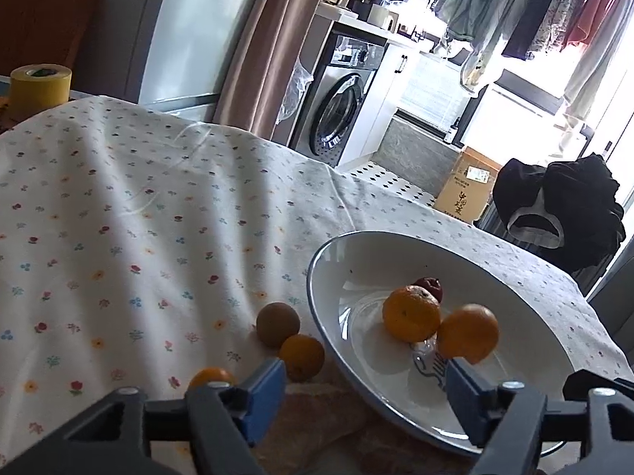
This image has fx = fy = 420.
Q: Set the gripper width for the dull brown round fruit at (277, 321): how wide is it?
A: 2.7 cm
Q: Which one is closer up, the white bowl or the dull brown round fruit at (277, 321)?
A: The dull brown round fruit
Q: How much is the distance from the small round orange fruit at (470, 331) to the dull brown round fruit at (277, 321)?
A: 11.5 cm
